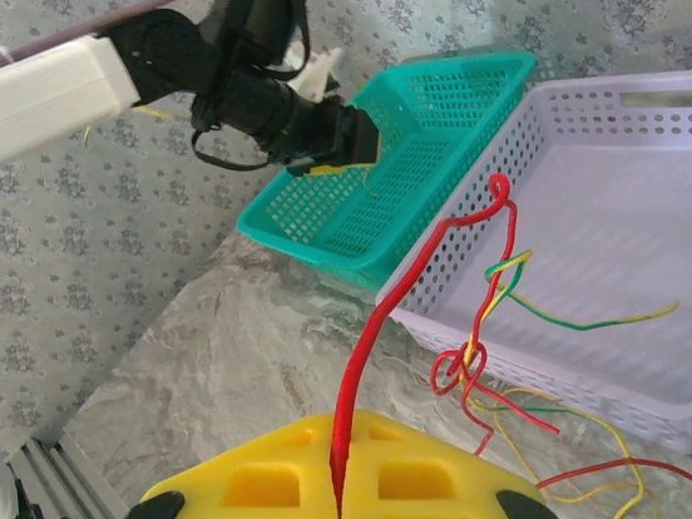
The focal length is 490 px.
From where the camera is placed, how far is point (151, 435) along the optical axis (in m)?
0.60

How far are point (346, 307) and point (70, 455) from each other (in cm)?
43.7

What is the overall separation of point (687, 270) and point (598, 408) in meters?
0.16

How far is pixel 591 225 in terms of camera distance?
1.613ft

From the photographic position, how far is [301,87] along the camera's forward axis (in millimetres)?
492

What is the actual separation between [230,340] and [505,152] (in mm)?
414

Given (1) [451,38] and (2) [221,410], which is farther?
(1) [451,38]

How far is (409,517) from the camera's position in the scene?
2.35 inches

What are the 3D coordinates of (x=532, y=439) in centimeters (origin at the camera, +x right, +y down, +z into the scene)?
(14.5, 14.0, 38.5)

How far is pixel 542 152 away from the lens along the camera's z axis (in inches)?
23.16

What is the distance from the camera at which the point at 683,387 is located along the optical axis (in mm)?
356

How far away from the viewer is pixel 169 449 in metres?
0.56

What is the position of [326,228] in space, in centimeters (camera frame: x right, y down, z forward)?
(-2.8, -4.4, 70.1)

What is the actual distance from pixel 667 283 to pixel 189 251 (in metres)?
0.71

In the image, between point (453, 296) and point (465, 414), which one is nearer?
point (465, 414)

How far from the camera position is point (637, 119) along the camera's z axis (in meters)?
0.51
